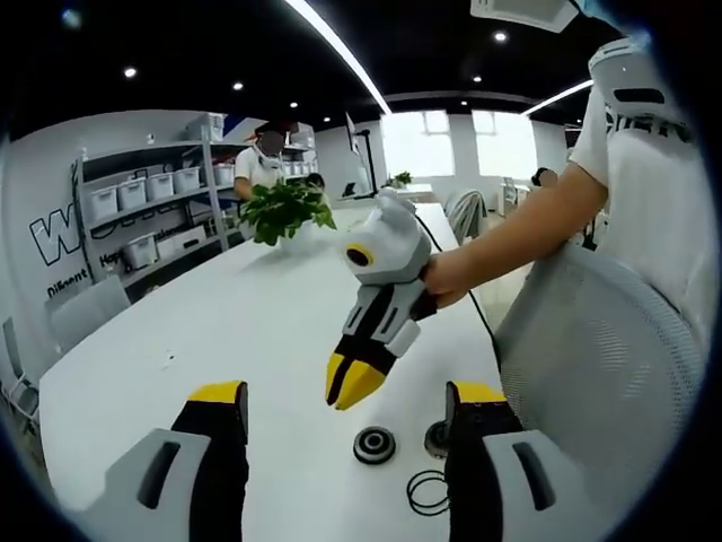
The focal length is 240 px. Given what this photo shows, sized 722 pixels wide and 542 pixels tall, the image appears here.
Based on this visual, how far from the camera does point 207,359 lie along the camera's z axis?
37.2 centimetres

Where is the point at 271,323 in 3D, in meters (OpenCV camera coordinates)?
(-0.183, 0.102, 0.476)

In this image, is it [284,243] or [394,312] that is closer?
[394,312]

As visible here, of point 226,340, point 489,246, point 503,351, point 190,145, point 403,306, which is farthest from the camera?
point 190,145

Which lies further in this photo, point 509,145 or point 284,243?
point 509,145

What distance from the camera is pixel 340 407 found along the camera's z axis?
0.593ft

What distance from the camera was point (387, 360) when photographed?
0.624 ft

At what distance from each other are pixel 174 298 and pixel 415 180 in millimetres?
5360

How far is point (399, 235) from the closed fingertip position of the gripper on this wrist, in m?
0.131

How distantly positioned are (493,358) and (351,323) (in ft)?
0.747

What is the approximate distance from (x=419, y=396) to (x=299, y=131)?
4.916 metres

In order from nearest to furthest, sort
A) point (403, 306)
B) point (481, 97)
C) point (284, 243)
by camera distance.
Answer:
point (403, 306), point (284, 243), point (481, 97)

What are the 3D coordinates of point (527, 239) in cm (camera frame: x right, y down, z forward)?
(20.6, -4.3, 23.6)

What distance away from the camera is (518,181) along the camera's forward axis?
429.7cm

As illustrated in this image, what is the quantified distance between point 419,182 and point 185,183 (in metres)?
4.722

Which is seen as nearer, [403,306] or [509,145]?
[403,306]

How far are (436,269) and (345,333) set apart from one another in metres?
0.111

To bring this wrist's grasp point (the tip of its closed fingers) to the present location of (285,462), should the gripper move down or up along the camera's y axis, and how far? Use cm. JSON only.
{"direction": "down", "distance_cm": 14.8}

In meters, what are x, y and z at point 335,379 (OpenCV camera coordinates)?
(-0.020, 0.095, 0.201)

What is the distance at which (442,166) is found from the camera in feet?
15.782

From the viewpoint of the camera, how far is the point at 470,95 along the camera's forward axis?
3.534m

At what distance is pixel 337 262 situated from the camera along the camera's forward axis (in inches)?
30.29

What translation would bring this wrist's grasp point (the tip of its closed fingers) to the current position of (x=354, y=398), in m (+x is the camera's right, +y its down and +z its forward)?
(-0.006, 0.045, 0.066)

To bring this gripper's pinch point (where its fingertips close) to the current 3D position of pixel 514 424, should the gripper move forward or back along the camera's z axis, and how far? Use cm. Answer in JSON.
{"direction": "back", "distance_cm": 5.2}

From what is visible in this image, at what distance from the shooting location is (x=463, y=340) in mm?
350

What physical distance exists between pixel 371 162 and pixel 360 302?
216.8cm

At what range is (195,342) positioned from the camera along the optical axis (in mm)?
426
